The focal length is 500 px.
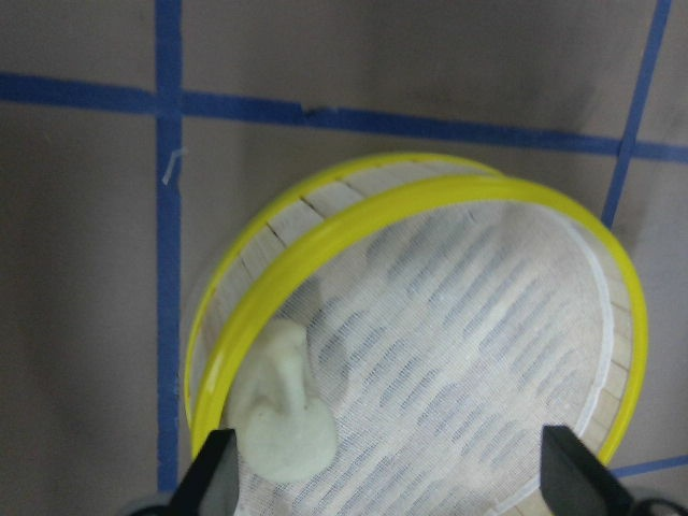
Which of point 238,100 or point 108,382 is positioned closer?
point 238,100

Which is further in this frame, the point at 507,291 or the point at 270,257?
the point at 507,291

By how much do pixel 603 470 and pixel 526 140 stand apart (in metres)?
0.183

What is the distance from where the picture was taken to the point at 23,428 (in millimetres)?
226

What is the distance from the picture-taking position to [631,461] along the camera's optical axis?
38.4 cm

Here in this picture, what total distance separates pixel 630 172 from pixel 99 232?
28.4 cm

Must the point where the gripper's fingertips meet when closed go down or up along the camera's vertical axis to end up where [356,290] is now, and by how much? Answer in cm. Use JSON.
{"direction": "up", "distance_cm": 4.3}

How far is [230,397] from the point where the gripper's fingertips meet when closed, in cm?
7.2

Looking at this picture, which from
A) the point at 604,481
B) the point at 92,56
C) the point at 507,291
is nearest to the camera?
the point at 604,481

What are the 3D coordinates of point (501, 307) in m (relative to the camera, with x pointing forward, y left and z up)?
(0.255, -0.078, -0.026)

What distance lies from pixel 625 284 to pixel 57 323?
0.262 m

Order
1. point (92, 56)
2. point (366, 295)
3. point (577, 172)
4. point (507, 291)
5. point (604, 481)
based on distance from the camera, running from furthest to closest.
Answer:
point (577, 172)
point (507, 291)
point (366, 295)
point (92, 56)
point (604, 481)

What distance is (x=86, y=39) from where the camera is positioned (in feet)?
0.608

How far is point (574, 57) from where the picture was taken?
25.3 centimetres

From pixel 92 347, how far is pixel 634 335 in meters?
0.264

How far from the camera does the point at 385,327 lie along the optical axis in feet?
0.778

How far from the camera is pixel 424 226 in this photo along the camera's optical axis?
22.5 cm

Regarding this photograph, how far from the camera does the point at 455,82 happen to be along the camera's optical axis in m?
0.237

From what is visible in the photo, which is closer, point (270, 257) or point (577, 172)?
point (270, 257)

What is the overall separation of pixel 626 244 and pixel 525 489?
16.3cm

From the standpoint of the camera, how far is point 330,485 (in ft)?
0.854

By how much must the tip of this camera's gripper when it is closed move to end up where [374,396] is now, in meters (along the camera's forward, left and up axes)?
(0.089, -0.001, -0.011)

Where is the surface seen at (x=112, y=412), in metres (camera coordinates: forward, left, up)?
(0.237, 0.113, -0.074)

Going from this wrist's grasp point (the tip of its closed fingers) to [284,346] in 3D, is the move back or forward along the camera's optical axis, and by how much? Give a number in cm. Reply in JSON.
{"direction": "forward", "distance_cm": 4.9}

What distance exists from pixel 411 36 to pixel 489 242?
0.334 feet

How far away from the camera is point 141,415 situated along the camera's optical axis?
9.54 inches

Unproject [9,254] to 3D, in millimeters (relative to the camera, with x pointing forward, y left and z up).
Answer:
(201, 138, 1)
